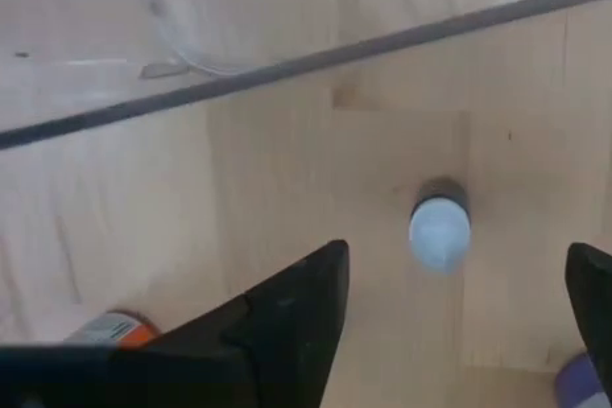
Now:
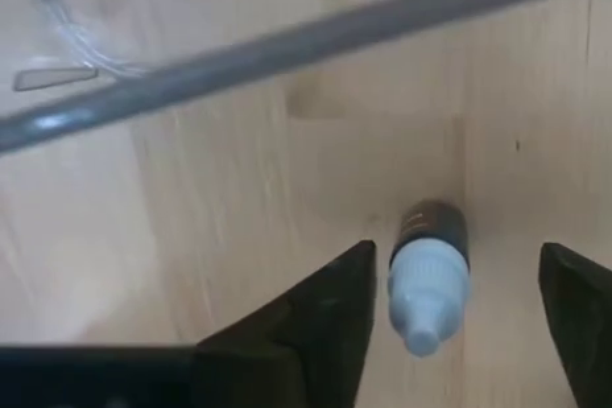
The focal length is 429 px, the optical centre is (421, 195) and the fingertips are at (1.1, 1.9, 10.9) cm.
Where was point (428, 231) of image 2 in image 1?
[439, 197]
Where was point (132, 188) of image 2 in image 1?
[203, 164]
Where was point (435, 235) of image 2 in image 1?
[446, 199]
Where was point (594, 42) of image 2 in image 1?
[567, 54]
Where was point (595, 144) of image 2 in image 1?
[568, 135]
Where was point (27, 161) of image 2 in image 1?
[121, 140]
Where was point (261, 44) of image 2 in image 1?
[313, 56]
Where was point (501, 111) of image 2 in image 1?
[497, 108]
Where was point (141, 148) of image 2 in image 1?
[214, 133]
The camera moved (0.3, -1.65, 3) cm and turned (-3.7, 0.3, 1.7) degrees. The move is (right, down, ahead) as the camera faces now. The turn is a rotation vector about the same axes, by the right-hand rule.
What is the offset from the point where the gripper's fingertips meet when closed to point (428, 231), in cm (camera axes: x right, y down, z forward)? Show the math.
Same point in image 1: (439, 197)
Lens distortion: small
With the camera's turn undone = (439, 197) rotated by (3.7, -0.3, -1.7) degrees = (436, 169)
Parallax in y = 169 - 231 = -62 px
Pixels from centre = 169 - 195 = -26 px
Depth = (focal length × move down - pixels from centre × move ahead) / parallax = (429 × (-1.65) - (-26) × 3) / (-62) = (-707.85 - (-78)) / (-62) = -629.85 / (-62) = 10.2 cm
Right of the camera = (x - centre x) × depth / focal length = (428 - 421) × 10.2 / 429 = 0.2 cm
Down from the camera = (y - centre y) × depth / focal length = (231 - 195) × 10.2 / 429 = 0.9 cm
From the fingertips = (right, down, depth) - fingertips = (0.2, 0.9, 10.2) - (1.1, 1.9, 10.9) = (-0.9, -1.0, -0.7) cm
Would closing now pinch that exact spot? maybe
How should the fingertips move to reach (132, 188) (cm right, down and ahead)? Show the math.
Same point in image 1: (203, 164)
Lens distortion: small
With the camera's turn undone = (203, 164) rotated by (3.7, -0.3, -1.7) degrees = (198, 142)
Parallax in x = 198 - 132 = 66 px
Pixels from centre = 198 - 421 = -223 px
Depth = (focal length × move right - pixels from centre × move ahead) / parallax = (429 × 0.3 - (-223) × 3) / 66 = (128.7 - (-669)) / 66 = 797.7 / 66 = 12.1 cm
Right of the camera = (x - centre x) × depth / focal length = (132 - 421) × 12.1 / 429 = -8.2 cm
Down from the camera = (y - centre y) × depth / focal length = (188 - 195) × 12.1 / 429 = -0.2 cm
From the fingertips = (right, down, depth) - fingertips = (-8.2, -0.2, 12.1) - (1.1, 1.9, 10.9) = (-9.3, -2.1, 1.2) cm
Would closing now pinch that exact spot? no
